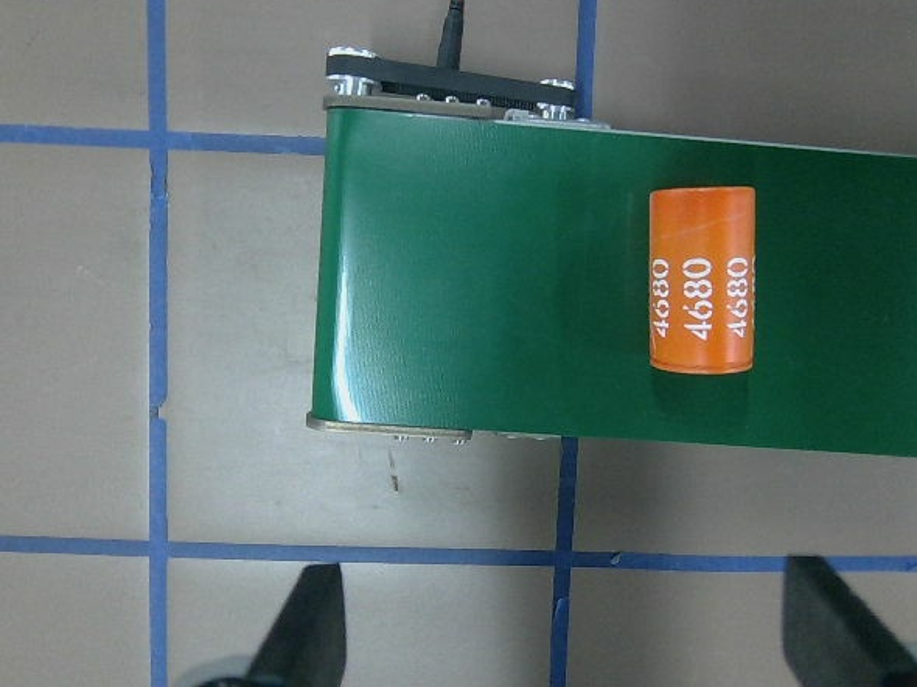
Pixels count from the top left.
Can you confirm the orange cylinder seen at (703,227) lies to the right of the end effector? Yes.
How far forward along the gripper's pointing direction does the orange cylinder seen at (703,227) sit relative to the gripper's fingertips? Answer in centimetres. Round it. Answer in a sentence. Along where the gripper points, the separation between its tips and the orange cylinder seen at (703,227) is 15 centimetres.
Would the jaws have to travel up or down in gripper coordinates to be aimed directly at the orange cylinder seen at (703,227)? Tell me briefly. Move the gripper up.
